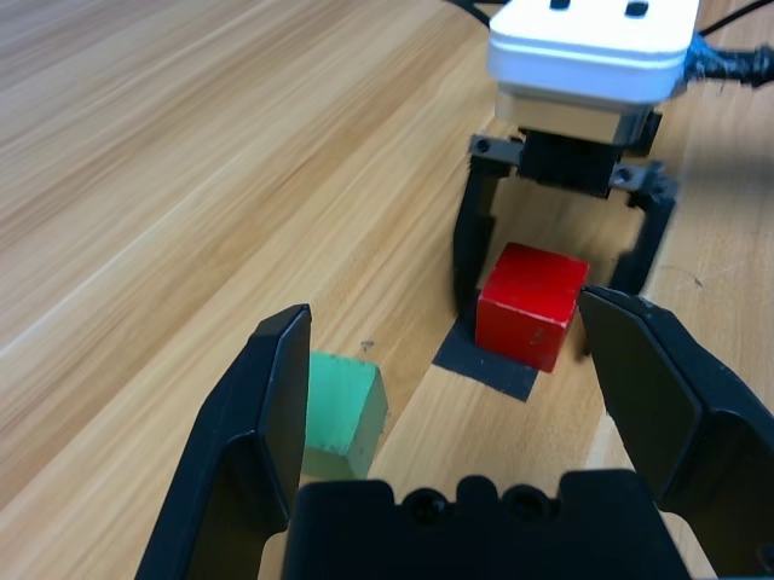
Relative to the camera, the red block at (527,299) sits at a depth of 21.9 centimetres.
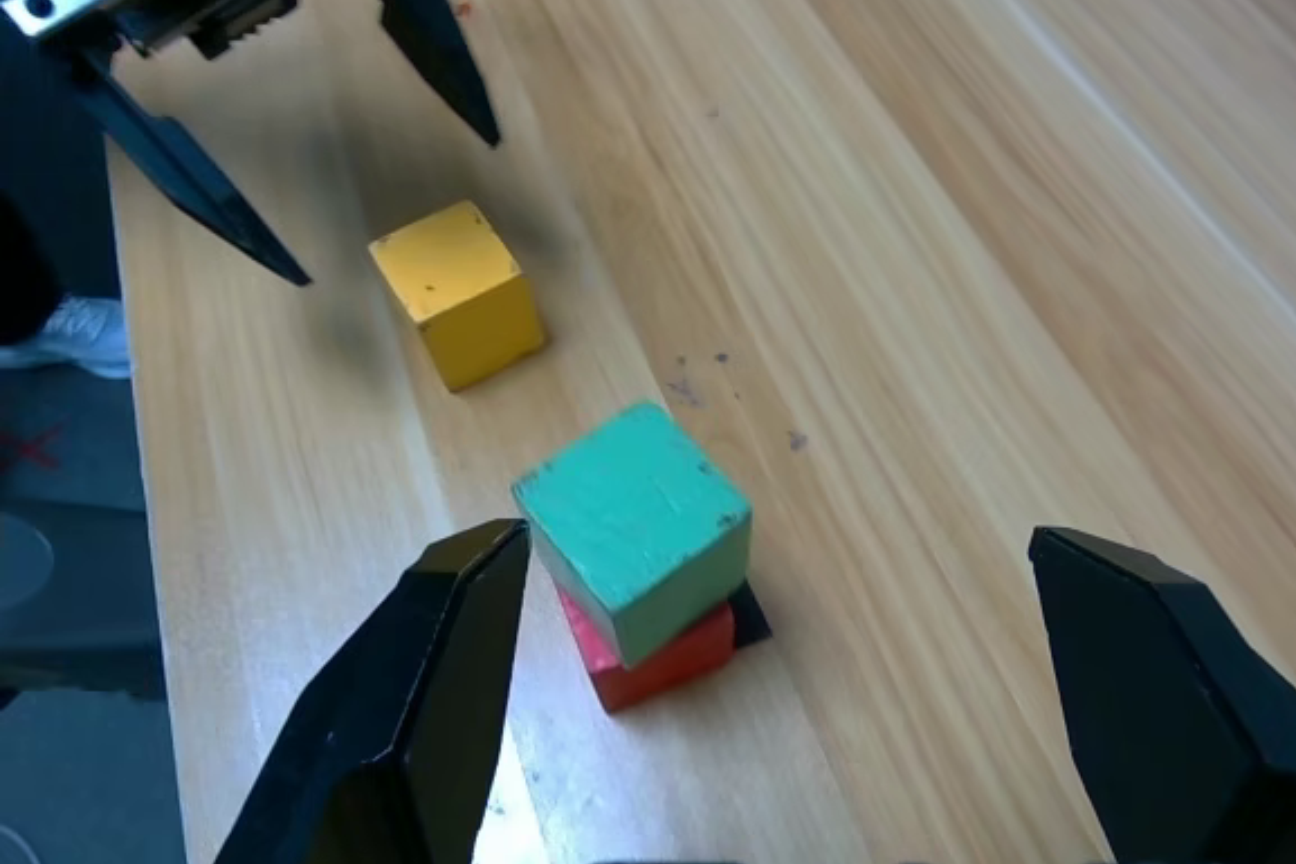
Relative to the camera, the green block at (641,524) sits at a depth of 20.2 centimetres.
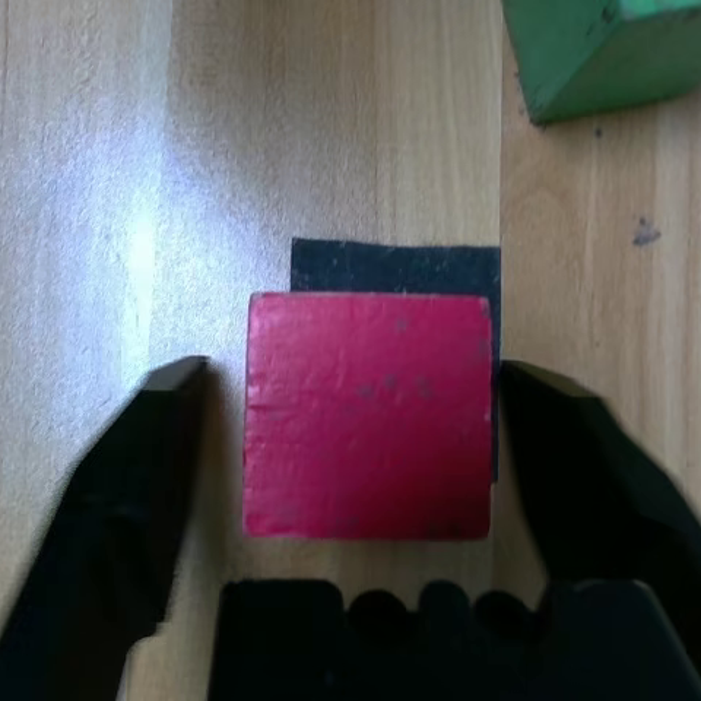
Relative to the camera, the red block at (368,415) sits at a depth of 9.7 centimetres.
